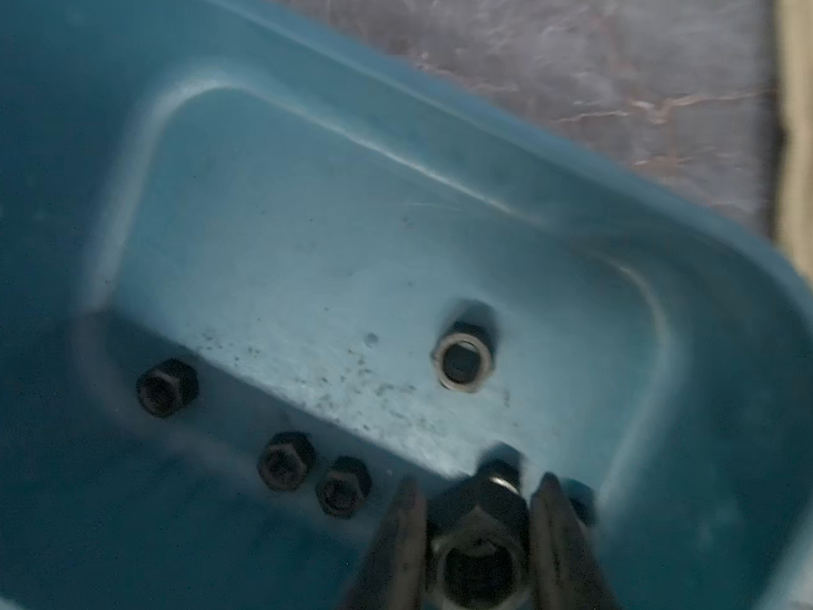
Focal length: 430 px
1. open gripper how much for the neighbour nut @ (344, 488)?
It's about 17 millimeters across.
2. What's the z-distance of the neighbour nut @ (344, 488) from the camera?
The camera is 163 millimeters from the neighbour nut @ (344, 488).
